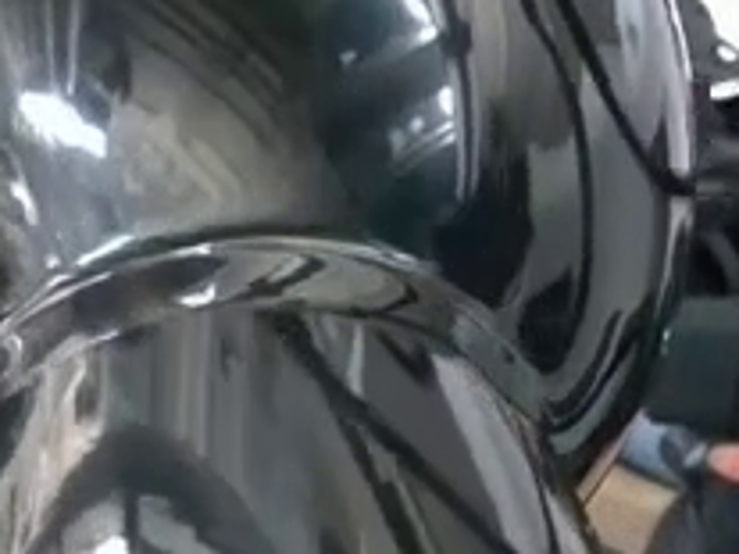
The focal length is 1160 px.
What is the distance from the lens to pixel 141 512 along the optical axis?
0.253 ft

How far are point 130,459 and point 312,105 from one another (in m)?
0.04

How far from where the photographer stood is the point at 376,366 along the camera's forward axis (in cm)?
8.9

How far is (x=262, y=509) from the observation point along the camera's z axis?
0.257ft

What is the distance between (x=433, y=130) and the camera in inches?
4.30

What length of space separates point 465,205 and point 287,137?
0.02m

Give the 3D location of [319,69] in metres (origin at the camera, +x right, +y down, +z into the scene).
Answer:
(-0.005, -0.018, 0.106)

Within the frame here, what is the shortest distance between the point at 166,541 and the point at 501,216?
50 mm

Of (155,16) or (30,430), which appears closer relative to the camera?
(30,430)

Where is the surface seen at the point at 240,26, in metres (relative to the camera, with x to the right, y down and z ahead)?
(-0.012, -0.022, 0.105)

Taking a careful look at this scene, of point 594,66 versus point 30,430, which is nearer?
point 30,430

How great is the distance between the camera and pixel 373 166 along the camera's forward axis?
4.22 inches

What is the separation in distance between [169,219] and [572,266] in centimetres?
4.0

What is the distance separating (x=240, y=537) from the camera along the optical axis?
0.08 metres

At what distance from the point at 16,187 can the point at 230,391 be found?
1.34 inches

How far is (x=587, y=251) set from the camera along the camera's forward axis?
0.12 metres

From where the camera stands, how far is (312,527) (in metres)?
0.08

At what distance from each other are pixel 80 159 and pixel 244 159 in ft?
0.05

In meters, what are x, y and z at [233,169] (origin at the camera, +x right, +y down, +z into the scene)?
(-0.012, -0.010, 0.104)

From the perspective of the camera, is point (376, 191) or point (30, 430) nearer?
point (30, 430)

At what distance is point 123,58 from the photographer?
0.10 meters
